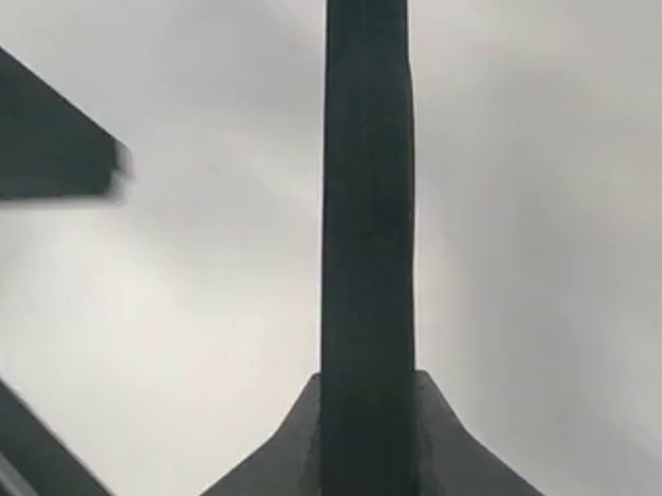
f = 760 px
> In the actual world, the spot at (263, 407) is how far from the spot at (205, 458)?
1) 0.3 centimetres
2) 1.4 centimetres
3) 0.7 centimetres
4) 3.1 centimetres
4
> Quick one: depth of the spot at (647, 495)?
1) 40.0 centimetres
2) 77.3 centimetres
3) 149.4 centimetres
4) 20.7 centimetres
4
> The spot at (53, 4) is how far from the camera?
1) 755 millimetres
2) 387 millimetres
2
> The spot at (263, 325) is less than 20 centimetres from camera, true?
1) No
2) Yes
1
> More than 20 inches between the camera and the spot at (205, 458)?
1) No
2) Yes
1
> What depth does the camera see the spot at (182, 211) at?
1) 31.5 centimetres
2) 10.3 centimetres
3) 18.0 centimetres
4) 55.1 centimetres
1
